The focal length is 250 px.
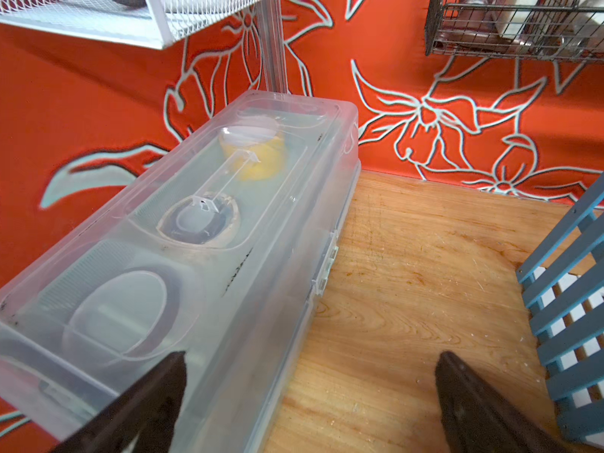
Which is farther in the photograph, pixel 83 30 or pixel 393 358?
pixel 393 358

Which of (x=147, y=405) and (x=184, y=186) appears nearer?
(x=147, y=405)

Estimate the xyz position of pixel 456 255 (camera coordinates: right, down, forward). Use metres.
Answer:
(0.267, 0.047, 0.434)

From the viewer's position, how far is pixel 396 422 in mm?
297

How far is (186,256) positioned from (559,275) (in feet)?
1.427

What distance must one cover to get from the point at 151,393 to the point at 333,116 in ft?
1.050

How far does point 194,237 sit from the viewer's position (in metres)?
0.223

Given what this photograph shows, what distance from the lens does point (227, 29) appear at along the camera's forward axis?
0.388 metres

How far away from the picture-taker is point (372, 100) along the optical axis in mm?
505

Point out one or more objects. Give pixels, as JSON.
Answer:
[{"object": "clear lidded plastic box", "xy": [215, 219]}]

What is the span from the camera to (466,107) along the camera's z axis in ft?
1.498

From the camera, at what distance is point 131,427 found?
7.1 cm

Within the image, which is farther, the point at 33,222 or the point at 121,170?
the point at 121,170

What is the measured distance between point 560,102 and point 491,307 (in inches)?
13.56

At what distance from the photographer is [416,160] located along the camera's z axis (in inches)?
22.00

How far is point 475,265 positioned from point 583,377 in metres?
0.185

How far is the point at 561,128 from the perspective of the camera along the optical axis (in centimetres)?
43.0

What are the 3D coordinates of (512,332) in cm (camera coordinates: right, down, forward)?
(29.2, 13.7, 34.9)
